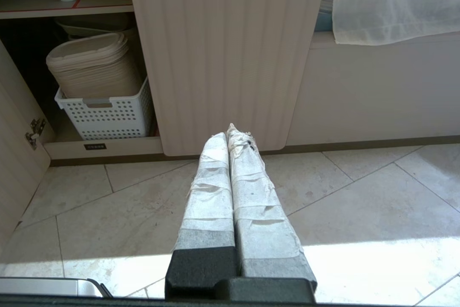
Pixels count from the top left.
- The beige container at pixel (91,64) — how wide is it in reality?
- 23 cm.
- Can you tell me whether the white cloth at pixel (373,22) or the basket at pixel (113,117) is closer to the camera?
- The white cloth.
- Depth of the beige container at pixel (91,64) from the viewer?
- 74 cm.
